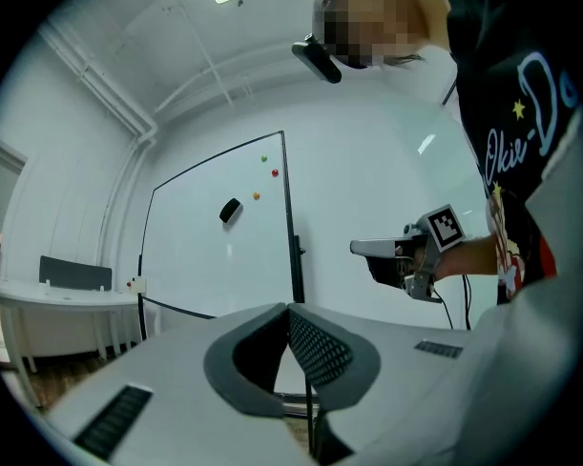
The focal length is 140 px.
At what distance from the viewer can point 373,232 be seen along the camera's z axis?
919 millimetres

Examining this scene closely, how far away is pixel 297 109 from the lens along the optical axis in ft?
4.368

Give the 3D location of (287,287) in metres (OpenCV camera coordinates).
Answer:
(-0.013, 0.188, 0.478)

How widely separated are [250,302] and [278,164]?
591 mm

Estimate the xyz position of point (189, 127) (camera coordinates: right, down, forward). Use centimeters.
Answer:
(-158.3, -165.1, 164.2)

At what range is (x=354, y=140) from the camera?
1122 mm

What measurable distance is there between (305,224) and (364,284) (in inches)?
21.98

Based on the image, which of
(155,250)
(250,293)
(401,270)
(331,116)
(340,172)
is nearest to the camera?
(401,270)

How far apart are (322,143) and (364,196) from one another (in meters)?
0.623

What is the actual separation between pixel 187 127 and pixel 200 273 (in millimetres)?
2471

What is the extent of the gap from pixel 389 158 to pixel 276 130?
1.121 metres

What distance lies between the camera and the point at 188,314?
0.571 meters

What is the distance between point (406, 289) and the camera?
0.642 ft

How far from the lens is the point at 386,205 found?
0.947 m

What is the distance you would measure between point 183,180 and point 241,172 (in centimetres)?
51.3

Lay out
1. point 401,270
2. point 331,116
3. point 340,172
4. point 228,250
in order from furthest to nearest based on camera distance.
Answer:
point 331,116 > point 340,172 > point 228,250 > point 401,270

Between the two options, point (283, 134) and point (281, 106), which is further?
point (281, 106)

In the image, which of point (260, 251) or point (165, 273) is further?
point (165, 273)

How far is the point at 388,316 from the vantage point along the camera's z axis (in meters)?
0.752

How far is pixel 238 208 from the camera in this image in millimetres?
609

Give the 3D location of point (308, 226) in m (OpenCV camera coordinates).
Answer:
(0.120, -0.047, 0.996)

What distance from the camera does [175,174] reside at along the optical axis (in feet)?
4.530

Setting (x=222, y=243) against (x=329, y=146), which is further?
(x=329, y=146)
